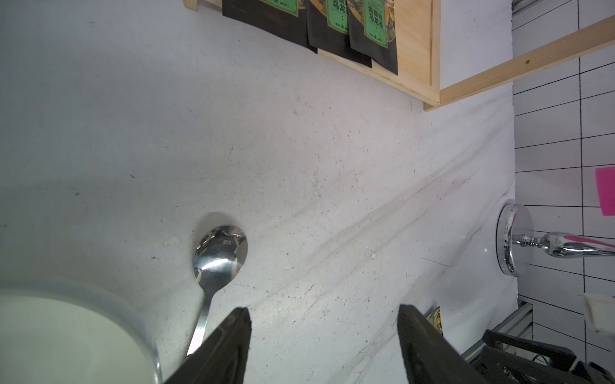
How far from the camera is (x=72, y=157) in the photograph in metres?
0.128

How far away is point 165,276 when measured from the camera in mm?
151

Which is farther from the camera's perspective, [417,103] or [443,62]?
[443,62]

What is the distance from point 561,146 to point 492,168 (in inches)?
7.84

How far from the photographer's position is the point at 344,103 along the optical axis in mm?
239

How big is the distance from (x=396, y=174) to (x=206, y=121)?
0.225 m

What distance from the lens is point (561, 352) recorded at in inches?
8.81

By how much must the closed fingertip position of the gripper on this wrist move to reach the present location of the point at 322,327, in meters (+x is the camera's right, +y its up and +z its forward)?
(0.004, -0.079, 0.126)

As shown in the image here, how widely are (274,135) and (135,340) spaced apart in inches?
6.09

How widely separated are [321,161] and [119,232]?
0.542 feet

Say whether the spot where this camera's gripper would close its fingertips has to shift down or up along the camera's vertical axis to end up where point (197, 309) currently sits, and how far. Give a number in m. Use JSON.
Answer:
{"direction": "down", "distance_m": 0.031}

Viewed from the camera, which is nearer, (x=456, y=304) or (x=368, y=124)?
(x=368, y=124)

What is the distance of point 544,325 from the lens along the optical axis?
20.29 inches

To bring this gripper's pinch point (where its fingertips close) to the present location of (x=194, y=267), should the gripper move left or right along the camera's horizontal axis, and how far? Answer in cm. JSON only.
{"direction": "left", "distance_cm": 8.9}

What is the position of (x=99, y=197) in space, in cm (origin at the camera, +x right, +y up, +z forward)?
(-13.6, -0.3, 13.4)

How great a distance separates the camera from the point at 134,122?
0.143 meters

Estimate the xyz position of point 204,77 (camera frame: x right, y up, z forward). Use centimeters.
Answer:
(-8.7, 8.3, 16.6)

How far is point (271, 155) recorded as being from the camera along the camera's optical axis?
0.635 ft

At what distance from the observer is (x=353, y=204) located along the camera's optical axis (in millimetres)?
245

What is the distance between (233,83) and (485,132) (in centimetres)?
47.5

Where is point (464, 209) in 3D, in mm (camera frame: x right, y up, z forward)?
(258, -27, 382)

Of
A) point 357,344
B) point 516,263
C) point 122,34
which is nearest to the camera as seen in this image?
point 122,34

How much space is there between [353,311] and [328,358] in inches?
1.98

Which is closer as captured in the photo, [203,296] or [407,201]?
[203,296]

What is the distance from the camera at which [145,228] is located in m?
0.146

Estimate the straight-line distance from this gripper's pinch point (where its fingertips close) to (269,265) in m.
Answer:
0.107

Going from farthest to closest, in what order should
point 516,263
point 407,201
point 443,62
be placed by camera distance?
1. point 516,263
2. point 443,62
3. point 407,201
